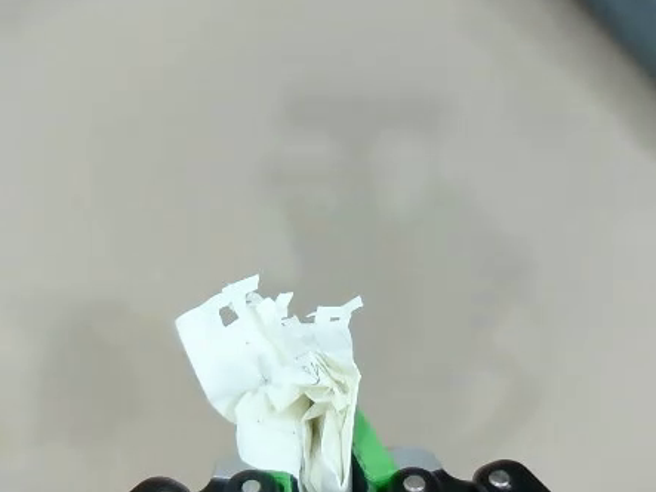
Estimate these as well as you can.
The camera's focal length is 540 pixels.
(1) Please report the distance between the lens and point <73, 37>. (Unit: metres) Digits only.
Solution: 0.265
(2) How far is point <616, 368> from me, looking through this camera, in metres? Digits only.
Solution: 0.280
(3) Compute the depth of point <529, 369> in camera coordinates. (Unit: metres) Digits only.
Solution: 0.281
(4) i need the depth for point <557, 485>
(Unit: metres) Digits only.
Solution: 0.289
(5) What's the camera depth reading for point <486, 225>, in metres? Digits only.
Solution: 0.273
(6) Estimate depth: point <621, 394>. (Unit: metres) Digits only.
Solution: 0.282
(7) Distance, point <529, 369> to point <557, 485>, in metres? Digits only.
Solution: 0.084
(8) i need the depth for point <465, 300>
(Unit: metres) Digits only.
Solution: 0.278
